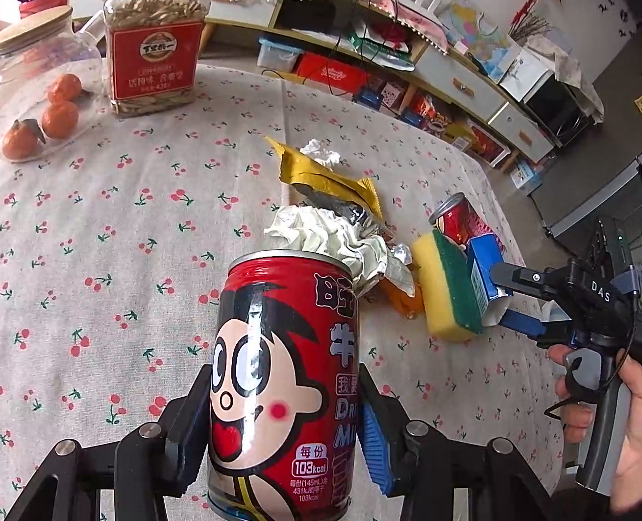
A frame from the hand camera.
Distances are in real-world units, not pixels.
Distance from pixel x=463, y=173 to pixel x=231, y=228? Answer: About 14.8 inches
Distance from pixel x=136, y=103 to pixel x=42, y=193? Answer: About 4.7 inches
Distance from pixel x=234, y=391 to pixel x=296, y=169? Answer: About 6.2 inches
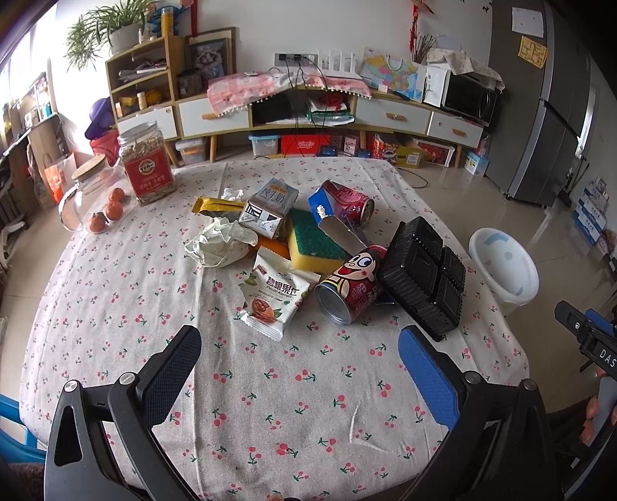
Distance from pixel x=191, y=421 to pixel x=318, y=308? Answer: About 6.9 inches
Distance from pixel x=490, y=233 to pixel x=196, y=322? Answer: About 21.6 inches
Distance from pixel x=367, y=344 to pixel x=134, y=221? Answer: About 16.4 inches
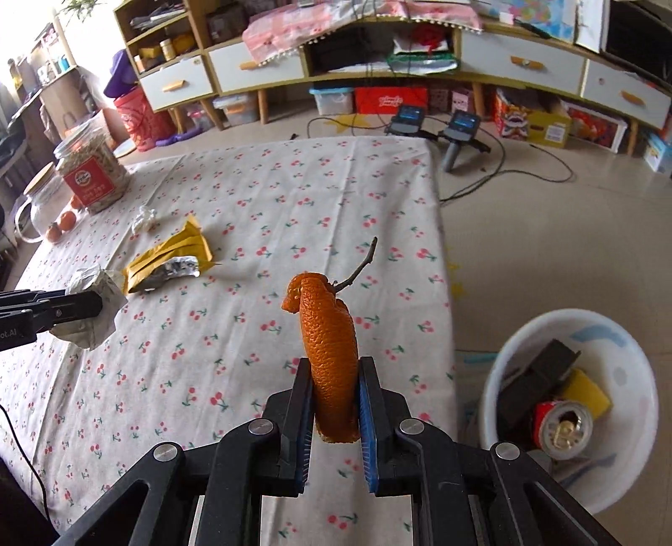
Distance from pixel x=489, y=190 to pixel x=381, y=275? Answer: About 25.1 inches
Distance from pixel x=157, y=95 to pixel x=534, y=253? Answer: About 61.0 inches
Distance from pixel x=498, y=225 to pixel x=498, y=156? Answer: About 13.2 inches
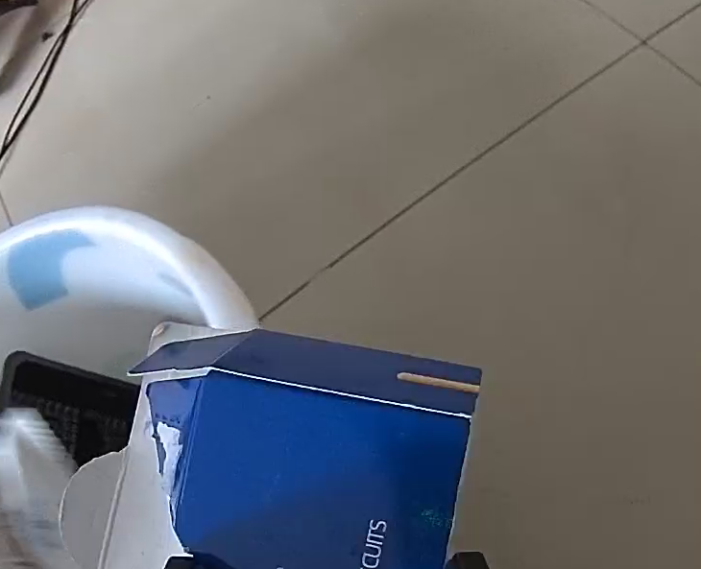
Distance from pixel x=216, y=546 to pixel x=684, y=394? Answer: About 15.9 inches
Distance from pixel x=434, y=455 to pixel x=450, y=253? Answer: About 16.4 inches
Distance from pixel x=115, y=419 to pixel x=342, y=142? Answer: About 14.2 inches
